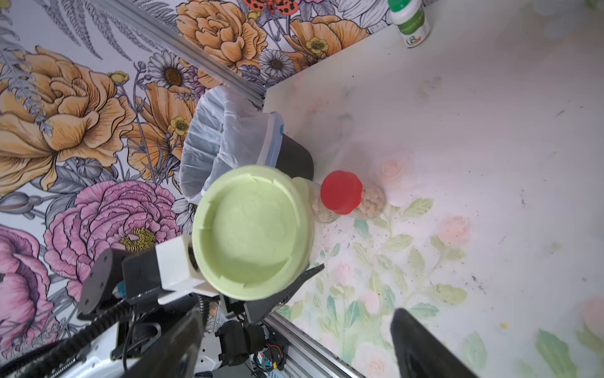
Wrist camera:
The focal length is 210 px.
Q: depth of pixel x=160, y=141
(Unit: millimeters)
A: 664 mm
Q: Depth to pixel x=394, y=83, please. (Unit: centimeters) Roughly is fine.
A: 46 cm
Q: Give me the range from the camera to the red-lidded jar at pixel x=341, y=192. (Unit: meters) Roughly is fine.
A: 0.35 m
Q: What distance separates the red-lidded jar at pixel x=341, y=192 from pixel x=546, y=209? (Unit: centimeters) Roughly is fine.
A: 27 cm
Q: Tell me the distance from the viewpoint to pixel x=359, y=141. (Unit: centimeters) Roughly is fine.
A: 49 cm
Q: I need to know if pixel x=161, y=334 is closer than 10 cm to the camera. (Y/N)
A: N
